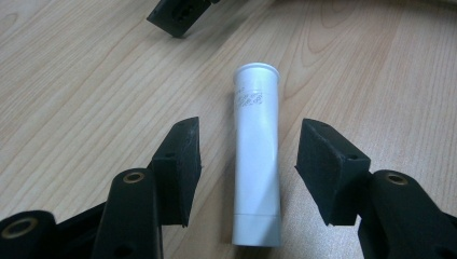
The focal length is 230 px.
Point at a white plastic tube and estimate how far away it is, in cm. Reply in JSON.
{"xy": [258, 212], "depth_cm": 8.5}
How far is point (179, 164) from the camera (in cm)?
7.3
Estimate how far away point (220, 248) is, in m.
0.107
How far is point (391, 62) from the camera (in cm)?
15.8
